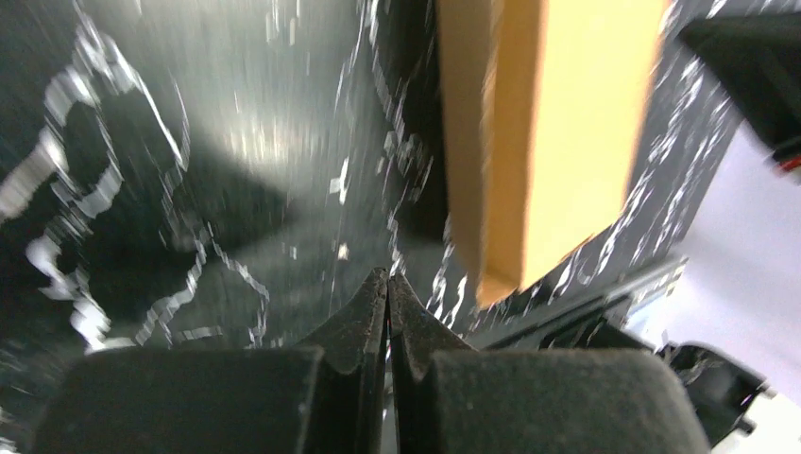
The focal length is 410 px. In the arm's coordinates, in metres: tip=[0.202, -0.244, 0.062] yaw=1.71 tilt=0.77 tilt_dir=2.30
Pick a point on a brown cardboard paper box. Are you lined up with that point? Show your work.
Brown cardboard paper box: pixel (546, 61)
Spot straight below the gripper: (325, 235)
Error right in the picture ≈ 0.061 m
Error up in the picture ≈ 0.072 m
Picture right, in the arm's axes = (cos(yaw), sin(yaw)) = (cos(1.71), sin(1.71)) = (-0.139, 0.990)
Picture up, in the arm's axes = (-sin(yaw), cos(yaw)) = (-0.990, -0.139)
Move = error right · picture right + error up · picture up = 0.061 · (-0.139, 0.990) + 0.072 · (-0.990, -0.139) = (-0.080, 0.050) m
New position = tip + move = (0.202, -0.244) + (-0.080, 0.050) = (0.122, -0.194) m
Distance to move = √((-0.080)² + 0.050²) = 0.094 m
Lined up (within 0.02 m)? 0.094 ≥ 0.02, so no
